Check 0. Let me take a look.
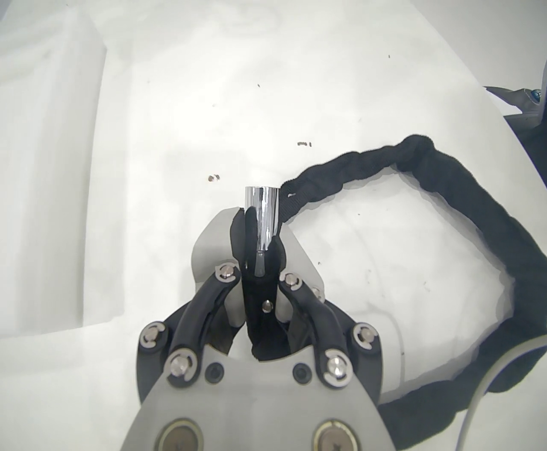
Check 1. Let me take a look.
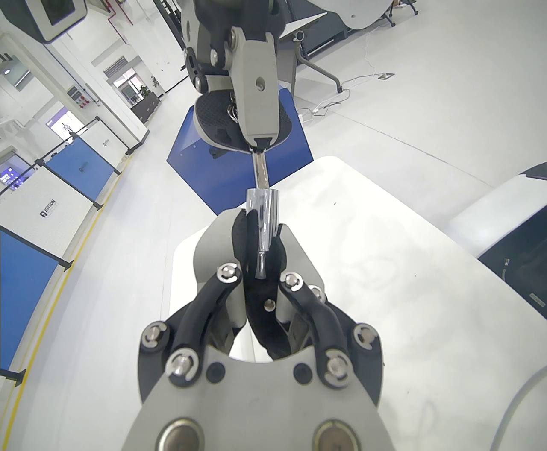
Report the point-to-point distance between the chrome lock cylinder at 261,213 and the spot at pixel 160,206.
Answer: Approx. 2.669 m.
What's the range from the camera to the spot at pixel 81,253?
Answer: Approx. 2.778 m.
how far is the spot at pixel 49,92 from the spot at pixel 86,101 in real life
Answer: Approx. 0.716 m.
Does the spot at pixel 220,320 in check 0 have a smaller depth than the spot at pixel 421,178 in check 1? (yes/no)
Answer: Yes.
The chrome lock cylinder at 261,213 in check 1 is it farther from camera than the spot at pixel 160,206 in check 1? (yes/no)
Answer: No.
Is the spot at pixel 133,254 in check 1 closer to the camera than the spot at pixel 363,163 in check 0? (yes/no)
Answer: No.
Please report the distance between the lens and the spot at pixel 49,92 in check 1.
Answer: Approx. 3.869 m.
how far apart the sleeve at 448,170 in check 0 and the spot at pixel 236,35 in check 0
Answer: Approx. 0.246 m.
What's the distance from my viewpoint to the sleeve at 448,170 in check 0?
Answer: Approx. 0.136 m.
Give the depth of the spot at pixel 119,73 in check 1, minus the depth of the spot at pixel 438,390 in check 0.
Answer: 5.216 m.
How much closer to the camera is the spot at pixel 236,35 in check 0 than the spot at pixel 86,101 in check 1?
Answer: 4.240 m.
